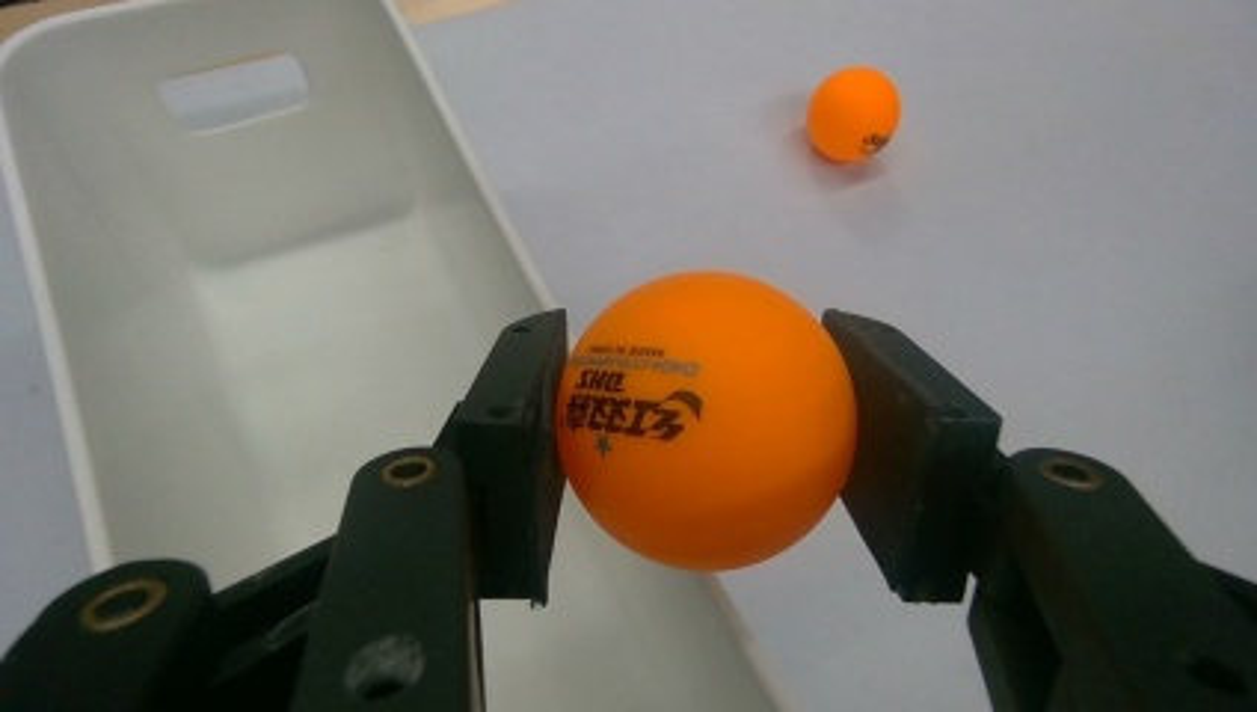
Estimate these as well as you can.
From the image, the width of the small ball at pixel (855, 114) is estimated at four centimetres.
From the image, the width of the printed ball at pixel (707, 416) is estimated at four centimetres.
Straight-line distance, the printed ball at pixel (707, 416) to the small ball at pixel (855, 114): twenty-four centimetres.
